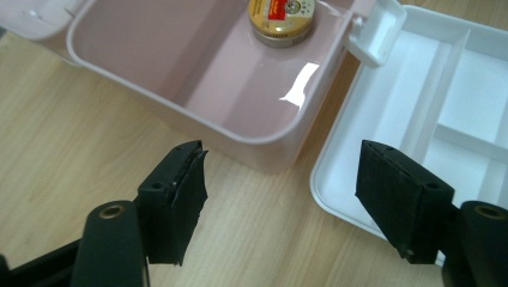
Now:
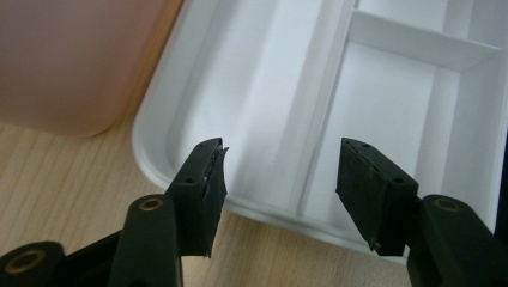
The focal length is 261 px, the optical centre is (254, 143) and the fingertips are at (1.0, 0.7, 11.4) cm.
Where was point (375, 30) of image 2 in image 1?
[451, 135]
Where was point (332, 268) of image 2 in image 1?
[410, 272]
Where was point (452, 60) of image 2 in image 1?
[501, 157]
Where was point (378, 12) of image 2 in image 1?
[453, 126]
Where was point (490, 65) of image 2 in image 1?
out of view
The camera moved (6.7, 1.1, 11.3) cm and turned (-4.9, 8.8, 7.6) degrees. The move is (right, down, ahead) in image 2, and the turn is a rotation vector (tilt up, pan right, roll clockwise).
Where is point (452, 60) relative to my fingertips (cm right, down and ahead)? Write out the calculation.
Same point in image 1: (501, 157)
Lens distortion: small
With the camera's turn undone = (501, 157) rotated by (4.9, -8.8, -7.6) degrees = (433, 108)
Parallax in y = 108 - 60 = 48 px
Pixels from centre = 108 - 143 = -35 px
Depth = (focal length * move down - pixels from centre * move ahead) / parallax = (261 * 1.1 - (-35) * 11.3) / 48 = (287.1 - (-395.5)) / 48 = 682.6 / 48 = 14.2 cm
Right of the camera ~ 10.9 cm
Down from the camera ~ -4.6 cm
Offset = (right, down, depth) - fingertips = (10.9, -4.6, 14.2) - (1.0, 0.7, 11.4) = (9.9, -5.3, 2.8) cm
Between the fingers? no
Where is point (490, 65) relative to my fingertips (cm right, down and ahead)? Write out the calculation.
Same point in image 1: out of view, so can't triangulate
Depth by eye ~ 14.1 cm
Right of the camera ~ 12.9 cm
Down from the camera ~ -4.3 cm
Offset = (right, down, depth) - fingertips = (12.9, -4.3, 14.1) - (1.0, 0.7, 11.4) = (11.9, -5.0, 2.7) cm
Between the fingers? no
